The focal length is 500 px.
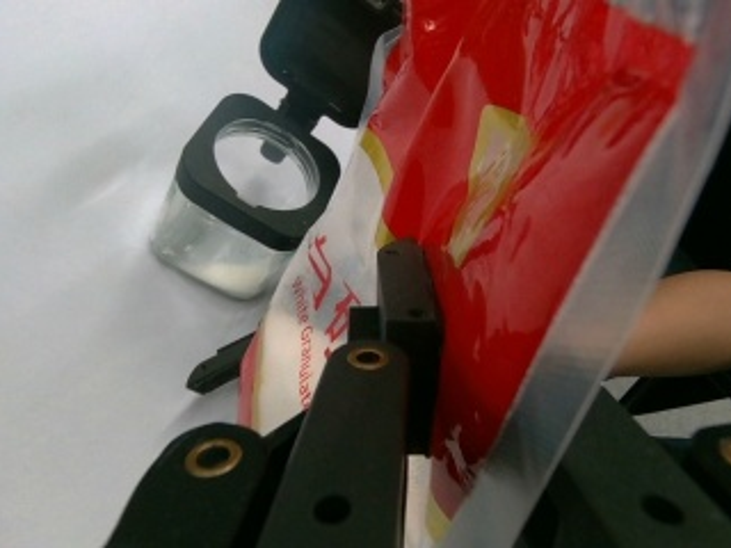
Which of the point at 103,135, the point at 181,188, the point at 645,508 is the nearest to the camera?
the point at 645,508

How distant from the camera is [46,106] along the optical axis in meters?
0.289

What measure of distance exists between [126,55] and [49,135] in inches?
3.49

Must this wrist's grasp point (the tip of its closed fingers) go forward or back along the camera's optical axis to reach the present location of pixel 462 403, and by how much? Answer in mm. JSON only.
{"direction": "back", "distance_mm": 33}

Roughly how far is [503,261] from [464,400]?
0.023 m

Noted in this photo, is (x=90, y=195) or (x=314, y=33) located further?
(x=90, y=195)

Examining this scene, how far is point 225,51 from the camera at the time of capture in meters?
0.385

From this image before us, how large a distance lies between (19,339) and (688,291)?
40.5cm

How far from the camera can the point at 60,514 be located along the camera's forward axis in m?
0.212

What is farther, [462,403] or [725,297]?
[725,297]

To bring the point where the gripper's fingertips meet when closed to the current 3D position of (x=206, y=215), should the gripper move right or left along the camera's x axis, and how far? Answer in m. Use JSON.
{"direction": "left", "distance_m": 0.089}

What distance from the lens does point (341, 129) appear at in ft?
1.364

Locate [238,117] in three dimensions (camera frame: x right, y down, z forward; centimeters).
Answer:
(-6.6, -8.1, 25.6)

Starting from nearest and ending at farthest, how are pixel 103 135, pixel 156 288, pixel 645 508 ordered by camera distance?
pixel 645 508, pixel 156 288, pixel 103 135

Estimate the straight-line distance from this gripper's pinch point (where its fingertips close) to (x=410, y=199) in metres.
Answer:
0.034

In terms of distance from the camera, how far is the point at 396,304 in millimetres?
90

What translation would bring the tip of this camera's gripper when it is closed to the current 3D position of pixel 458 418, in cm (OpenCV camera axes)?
(0.3, 1.7, -3.2)

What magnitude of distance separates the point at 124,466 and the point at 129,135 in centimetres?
19.7

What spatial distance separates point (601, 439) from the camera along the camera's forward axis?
5.9 centimetres

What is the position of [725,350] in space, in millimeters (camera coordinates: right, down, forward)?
(248, 53, 335)

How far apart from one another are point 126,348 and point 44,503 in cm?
7.6

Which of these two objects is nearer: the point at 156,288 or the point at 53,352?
the point at 53,352

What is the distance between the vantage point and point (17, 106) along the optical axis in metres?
0.279

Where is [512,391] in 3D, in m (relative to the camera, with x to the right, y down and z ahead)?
(0.020, 0.016, 0.068)

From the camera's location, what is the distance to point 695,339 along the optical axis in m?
0.332

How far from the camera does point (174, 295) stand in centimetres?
28.1

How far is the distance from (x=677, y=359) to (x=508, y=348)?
0.334 metres
